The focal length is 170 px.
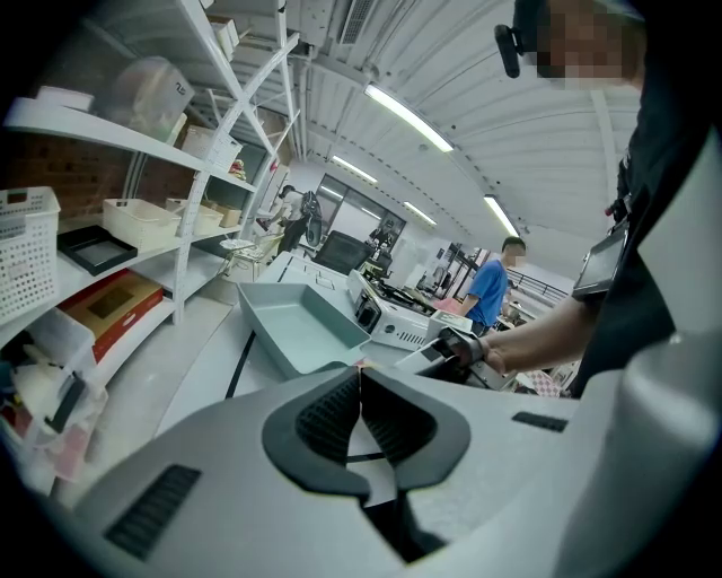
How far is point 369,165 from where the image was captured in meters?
3.502

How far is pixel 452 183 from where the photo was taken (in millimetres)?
2769

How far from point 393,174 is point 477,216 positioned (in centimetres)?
222.8

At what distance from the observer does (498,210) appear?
213.3 cm

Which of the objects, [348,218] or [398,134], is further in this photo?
[348,218]

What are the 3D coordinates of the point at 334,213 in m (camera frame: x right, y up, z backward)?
(-0.779, 2.217, -4.751)

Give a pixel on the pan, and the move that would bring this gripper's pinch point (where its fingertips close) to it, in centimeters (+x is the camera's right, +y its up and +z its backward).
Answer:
(299, 329), offset (-11.6, -1.7, -17.6)

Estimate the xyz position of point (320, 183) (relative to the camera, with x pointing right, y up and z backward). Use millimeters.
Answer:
(-1183, 3133, -4512)

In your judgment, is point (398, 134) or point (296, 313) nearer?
point (296, 313)

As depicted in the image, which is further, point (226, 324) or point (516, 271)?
point (516, 271)

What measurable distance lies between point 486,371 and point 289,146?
5068mm

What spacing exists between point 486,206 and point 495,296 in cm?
280.3

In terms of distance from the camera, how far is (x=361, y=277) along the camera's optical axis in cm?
54.0

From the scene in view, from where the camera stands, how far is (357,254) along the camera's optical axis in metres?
1.592

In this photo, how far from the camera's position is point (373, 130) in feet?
7.514

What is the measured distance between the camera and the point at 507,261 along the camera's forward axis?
110.2 cm

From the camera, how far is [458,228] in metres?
4.307

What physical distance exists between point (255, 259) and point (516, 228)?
152.15 inches
